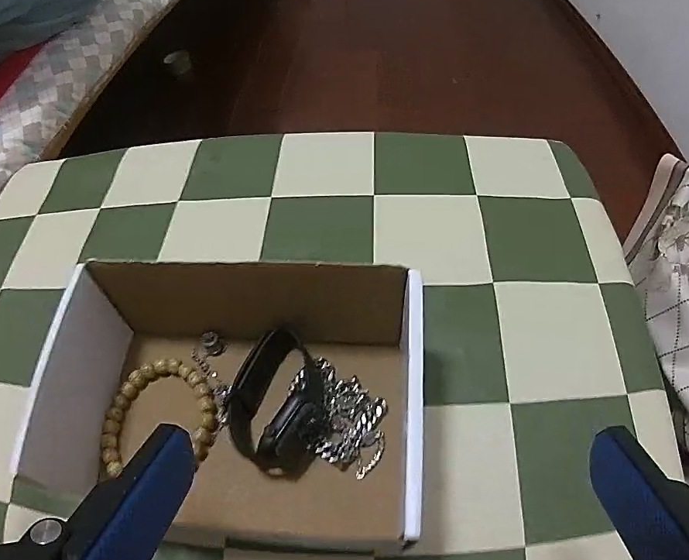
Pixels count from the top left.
Query: From where the camera stands, is the surface at (635,245) or the surface at (96,380) closer?
Result: surface at (96,380)
Query: The surface at (169,441) and the surface at (87,389): how much farther off is the second one? In cm, please. Digits only.
Result: 13.7
Query: Is the surface at (303,326) less than 40 cm out from the lens?
Result: yes
